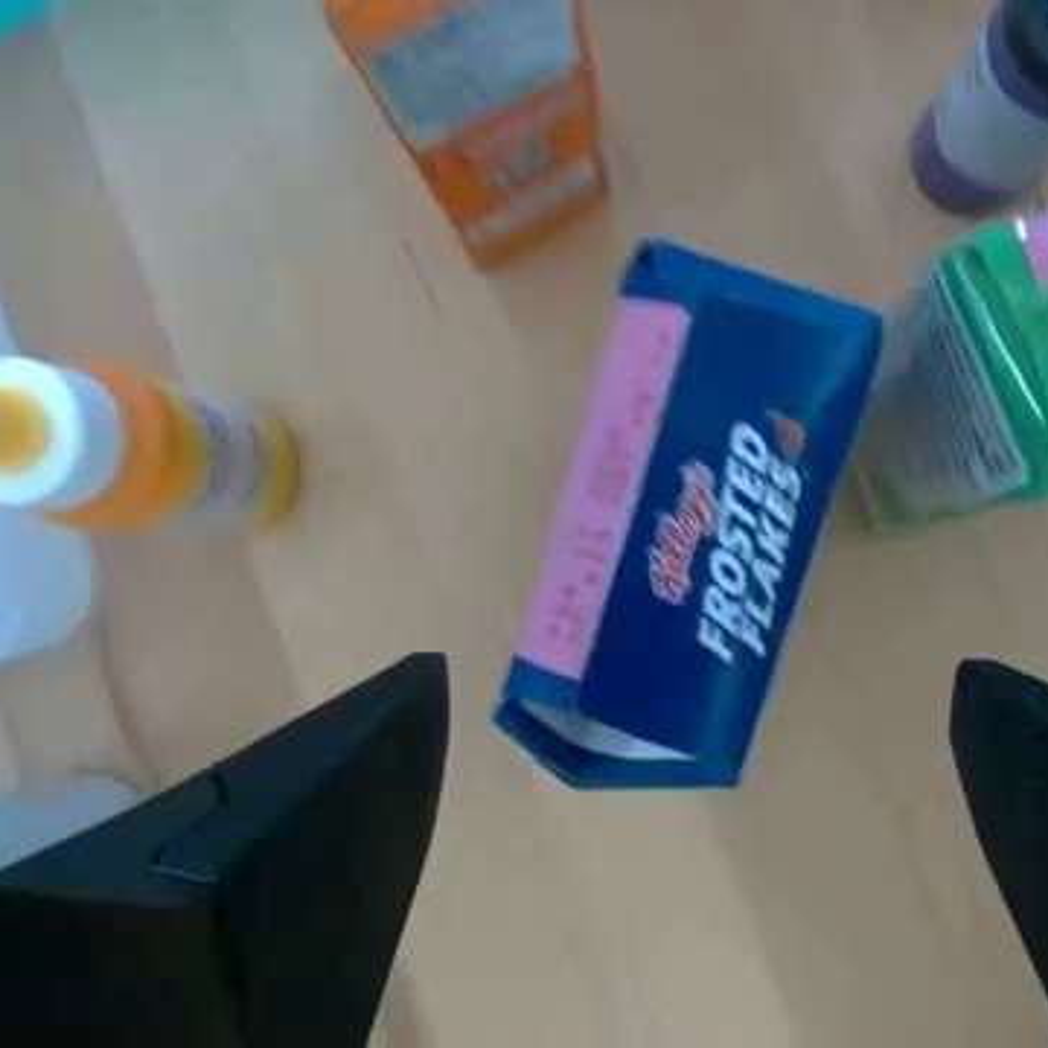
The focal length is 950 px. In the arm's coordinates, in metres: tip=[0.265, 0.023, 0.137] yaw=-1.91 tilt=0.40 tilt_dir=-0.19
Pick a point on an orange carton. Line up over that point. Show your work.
Orange carton: pixel (475, 71)
Going straight down, the gripper lands at: (694, 677)
Offset right in the image ≈ -0.037 m
Offset up in the image ≈ 0.104 m
Image right, in the arm's axes = (cos(yaw), sin(yaw)) = (cos(-1.91), sin(-1.91)) = (-0.333, -0.943)
Image up, in the arm's axes = (-sin(yaw), cos(yaw)) = (0.943, -0.333)
Move = offset right × image right + offset up × image up = -0.037 × (-0.333, -0.943) + 0.104 × (0.943, -0.333) = (0.110, 0.000) m
Target = tip + move = (0.265, 0.023) + (0.110, 0.000) = (0.375, 0.023) m
Distance to move = √(0.110² + 0.000²) = 0.110 m
Lined up to begin with (within 0.02 m)? 0.110 ≥ 0.02, so no
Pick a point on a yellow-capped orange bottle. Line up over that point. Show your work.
Yellow-capped orange bottle: pixel (88, 446)
Going straight down, the gripper lands at: (694, 677)
Offset right in the image ≈ -0.109 m
Offset up in the image ≈ 0.038 m
Image right, in the arm's axes = (cos(yaw), sin(yaw)) = (cos(-1.91), sin(-1.91)) = (-0.333, -0.943)
Image up, in the arm's axes = (-sin(yaw), cos(yaw)) = (0.943, -0.333)
Move = offset right × image right + offset up × image up = -0.109 × (-0.333, -0.943) + 0.038 × (0.943, -0.333) = (0.072, 0.090) m
Target = tip + move = (0.265, 0.023) + (0.072, 0.090) = (0.337, 0.113) m
Distance to move = √(0.072² + 0.090²) = 0.115 m
Lined up to begin with (within 0.02 m)? 0.115 ≥ 0.02, so no
